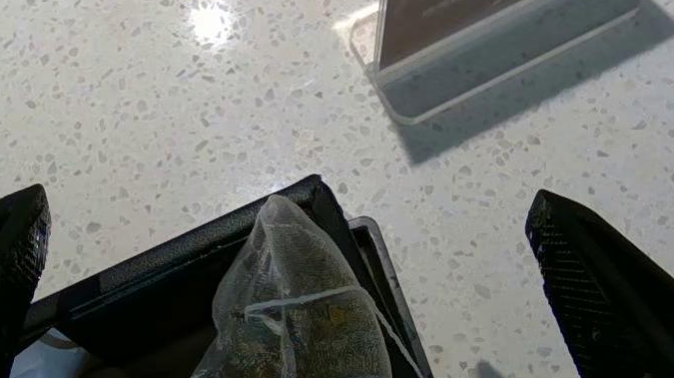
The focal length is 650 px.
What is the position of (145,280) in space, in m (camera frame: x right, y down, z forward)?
(-0.042, 0.020, 0.137)

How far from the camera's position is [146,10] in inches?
10.25

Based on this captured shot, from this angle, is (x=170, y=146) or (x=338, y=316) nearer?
(x=338, y=316)

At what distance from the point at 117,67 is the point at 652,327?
217mm

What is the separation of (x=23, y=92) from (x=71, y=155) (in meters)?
0.036

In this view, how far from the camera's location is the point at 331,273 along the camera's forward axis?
12.1cm

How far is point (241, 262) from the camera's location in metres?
0.124

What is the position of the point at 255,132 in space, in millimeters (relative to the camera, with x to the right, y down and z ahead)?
(-31, -21, 245)

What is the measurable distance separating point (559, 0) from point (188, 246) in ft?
0.603

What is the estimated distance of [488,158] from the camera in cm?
24.4

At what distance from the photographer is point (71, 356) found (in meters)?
0.136

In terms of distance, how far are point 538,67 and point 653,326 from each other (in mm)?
176

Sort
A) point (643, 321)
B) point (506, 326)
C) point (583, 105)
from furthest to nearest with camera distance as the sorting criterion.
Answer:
1. point (583, 105)
2. point (506, 326)
3. point (643, 321)

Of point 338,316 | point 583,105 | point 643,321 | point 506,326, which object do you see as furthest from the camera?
point 583,105

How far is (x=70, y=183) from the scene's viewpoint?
0.786ft

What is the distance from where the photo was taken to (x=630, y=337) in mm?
95

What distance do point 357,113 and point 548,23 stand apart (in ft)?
0.251

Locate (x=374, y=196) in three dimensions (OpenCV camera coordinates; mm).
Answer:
(13, 3, 238)

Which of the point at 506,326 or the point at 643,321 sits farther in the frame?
the point at 506,326

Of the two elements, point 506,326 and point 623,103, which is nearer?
point 506,326

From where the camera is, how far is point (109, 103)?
0.249 meters

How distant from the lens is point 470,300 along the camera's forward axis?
228mm

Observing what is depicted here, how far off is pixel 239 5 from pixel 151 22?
0.036 metres
